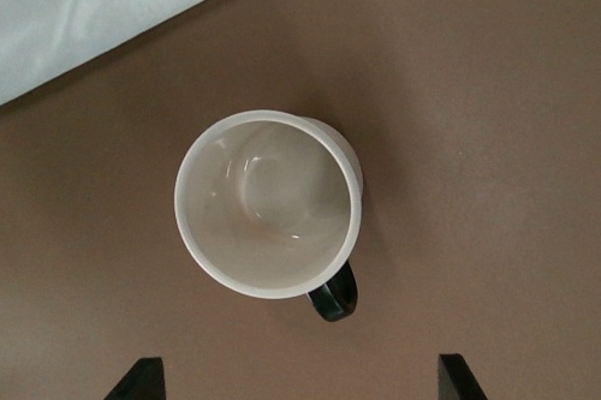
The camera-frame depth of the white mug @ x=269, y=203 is 32.2 centimetres.
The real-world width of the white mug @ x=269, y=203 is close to 10.1 centimetres.
